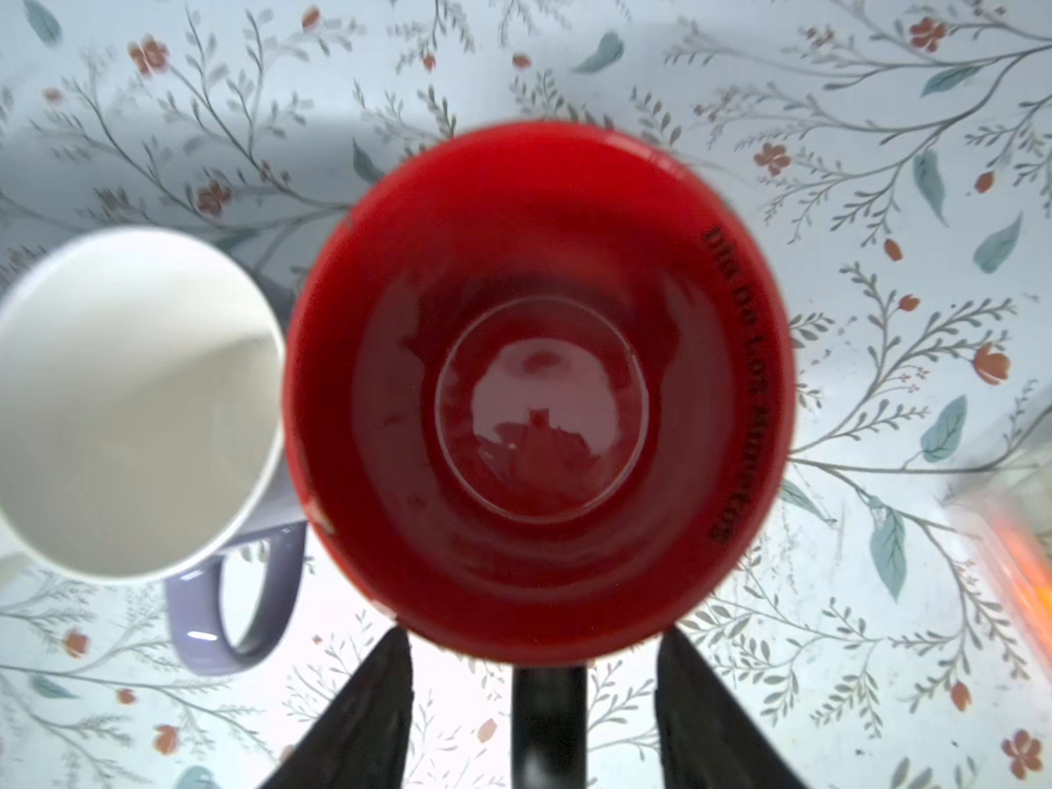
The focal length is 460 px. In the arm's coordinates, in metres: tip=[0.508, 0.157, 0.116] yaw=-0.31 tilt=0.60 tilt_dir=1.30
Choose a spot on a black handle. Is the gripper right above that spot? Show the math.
Black handle: pixel (547, 767)
Where the gripper would land: (530, 651)
Offset right in the image: about 0.003 m
Offset up in the image: about -0.023 m
Image right, in the arm's axes = (cos(yaw), sin(yaw)) = (cos(-0.31), sin(-0.31)) = (0.952, -0.305)
Image up, in the arm's axes = (-sin(yaw), cos(yaw)) = (0.305, 0.952)
Move = offset right * image right + offset up * image up = 0.003 * (0.952, -0.305) + (-0.023) * (0.305, 0.952) = (-0.004, -0.023) m
Goal = tip + move = (0.508, 0.157) + (-0.004, -0.023) = (0.504, 0.134) m
Length of the move = sqrt((-0.004)^2 + (-0.023)^2) = 0.023 m
Lined up (within 0.02 m)? 0.023 >= 0.02, so no
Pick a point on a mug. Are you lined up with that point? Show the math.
Mug: pixel (75, 404)
Where the gripper would land: (530, 651)
Offset right in the image: about -0.142 m
Offset up in the image: about 0.053 m
Image right, in the arm's axes = (cos(yaw), sin(yaw)) = (cos(-0.31), sin(-0.31)) = (0.952, -0.305)
Image up, in the arm's axes = (-sin(yaw), cos(yaw)) = (0.305, 0.952)
Move = offset right * image right + offset up * image up = -0.142 * (0.952, -0.305) + 0.053 * (0.305, 0.952) = (-0.119, 0.094) m
Goal = tip + move = (0.508, 0.157) + (-0.119, 0.094) = (0.389, 0.251) m
Length of the move = sqrt((-0.119)^2 + 0.094^2) = 0.152 m
Lined up (within 0.02 m)? 0.152 >= 0.02, so no
